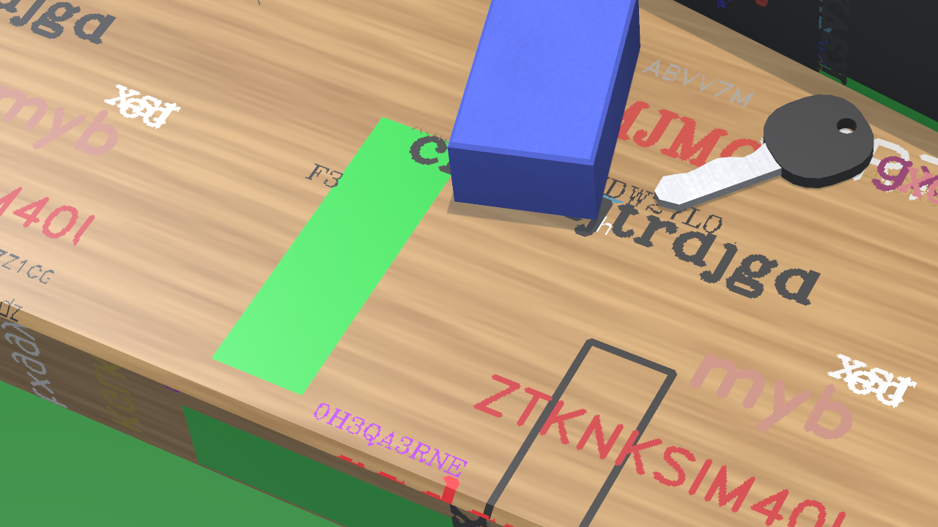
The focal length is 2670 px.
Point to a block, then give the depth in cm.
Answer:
(544, 105), 51.8 cm

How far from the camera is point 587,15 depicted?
532mm

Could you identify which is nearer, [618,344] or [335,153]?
[618,344]

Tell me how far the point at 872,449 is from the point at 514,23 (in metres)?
0.114

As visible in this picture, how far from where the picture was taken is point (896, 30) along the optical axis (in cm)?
51.6

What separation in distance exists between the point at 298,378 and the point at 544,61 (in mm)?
80

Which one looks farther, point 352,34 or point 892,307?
point 352,34

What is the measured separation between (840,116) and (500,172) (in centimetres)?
7.0

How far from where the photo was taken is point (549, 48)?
1.730 ft

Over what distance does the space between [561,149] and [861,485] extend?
0.284 ft

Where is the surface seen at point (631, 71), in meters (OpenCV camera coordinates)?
(0.033, -0.039, 0.541)

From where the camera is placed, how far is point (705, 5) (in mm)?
550

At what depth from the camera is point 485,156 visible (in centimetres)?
51.4

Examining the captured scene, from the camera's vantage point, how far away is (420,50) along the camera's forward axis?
55.5cm

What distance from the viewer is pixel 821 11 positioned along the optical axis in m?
0.527

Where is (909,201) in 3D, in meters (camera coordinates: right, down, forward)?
(0.086, -0.012, 0.520)

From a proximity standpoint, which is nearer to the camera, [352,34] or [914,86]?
[914,86]

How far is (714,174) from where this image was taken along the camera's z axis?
52.5 cm
